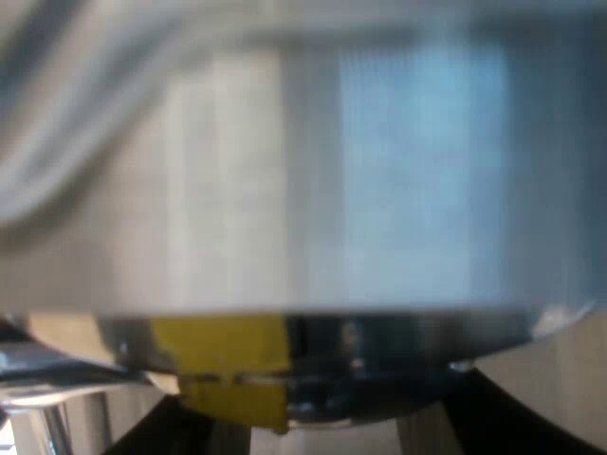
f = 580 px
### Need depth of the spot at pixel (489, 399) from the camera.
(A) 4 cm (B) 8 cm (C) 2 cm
B

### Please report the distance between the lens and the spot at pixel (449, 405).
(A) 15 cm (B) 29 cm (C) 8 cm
C

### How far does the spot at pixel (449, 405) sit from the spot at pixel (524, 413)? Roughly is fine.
1 cm

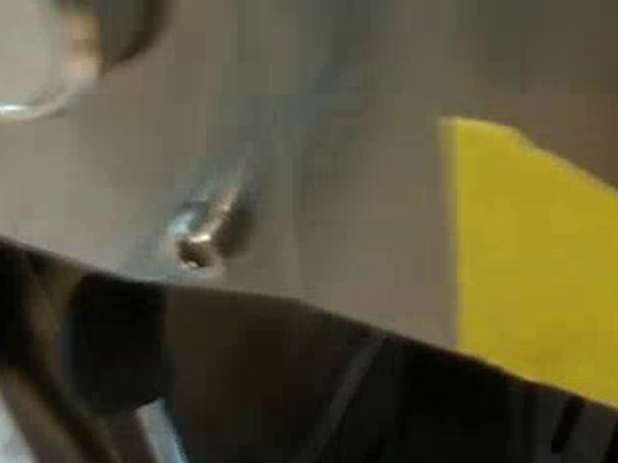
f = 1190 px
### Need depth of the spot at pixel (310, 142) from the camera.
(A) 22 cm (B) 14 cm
B

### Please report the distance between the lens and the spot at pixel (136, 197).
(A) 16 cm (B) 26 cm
A

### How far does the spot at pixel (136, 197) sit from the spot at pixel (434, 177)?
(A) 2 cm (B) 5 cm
B

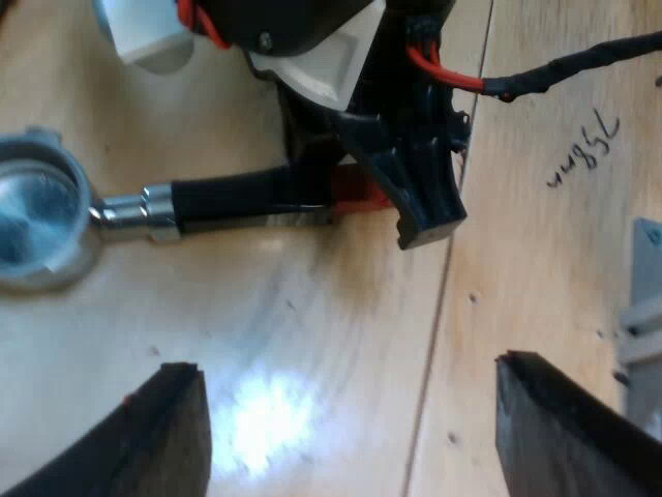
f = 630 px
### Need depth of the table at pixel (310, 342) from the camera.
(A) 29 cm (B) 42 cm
A

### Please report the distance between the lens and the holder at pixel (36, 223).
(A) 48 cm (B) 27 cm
B

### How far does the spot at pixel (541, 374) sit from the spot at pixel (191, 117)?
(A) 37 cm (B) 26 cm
B

